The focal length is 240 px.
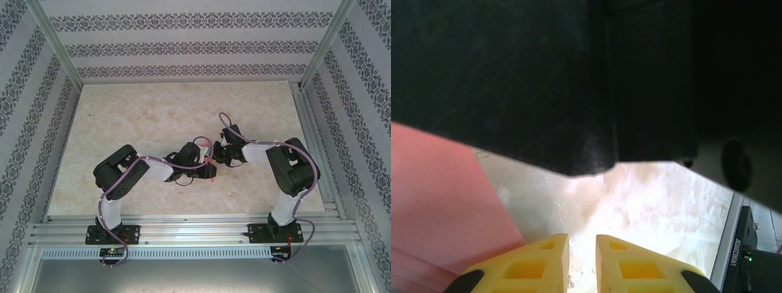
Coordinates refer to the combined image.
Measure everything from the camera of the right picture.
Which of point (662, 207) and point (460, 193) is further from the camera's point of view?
point (662, 207)

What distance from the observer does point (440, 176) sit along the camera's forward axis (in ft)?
0.230

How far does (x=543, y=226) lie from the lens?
0.099m

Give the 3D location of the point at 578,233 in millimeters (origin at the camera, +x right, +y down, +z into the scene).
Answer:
(-2, 40, 113)

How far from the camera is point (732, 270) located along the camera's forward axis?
26.8 centimetres

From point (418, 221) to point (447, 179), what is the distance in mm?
13

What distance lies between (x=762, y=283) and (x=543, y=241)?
0.306 meters

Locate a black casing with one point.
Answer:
[544,85]

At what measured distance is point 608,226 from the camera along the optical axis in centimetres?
12.9

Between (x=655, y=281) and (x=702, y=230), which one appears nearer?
(x=655, y=281)

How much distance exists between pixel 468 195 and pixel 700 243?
22.5 cm

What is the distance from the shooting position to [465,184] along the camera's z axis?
75 millimetres

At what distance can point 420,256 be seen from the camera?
6.5cm

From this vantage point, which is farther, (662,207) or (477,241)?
(662,207)

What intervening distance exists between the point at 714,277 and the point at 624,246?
0.792 feet

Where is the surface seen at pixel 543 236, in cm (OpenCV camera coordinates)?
(-1.3, 3.0, 8.1)

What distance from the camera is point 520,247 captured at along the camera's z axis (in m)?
0.072

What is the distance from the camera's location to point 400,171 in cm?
6.5
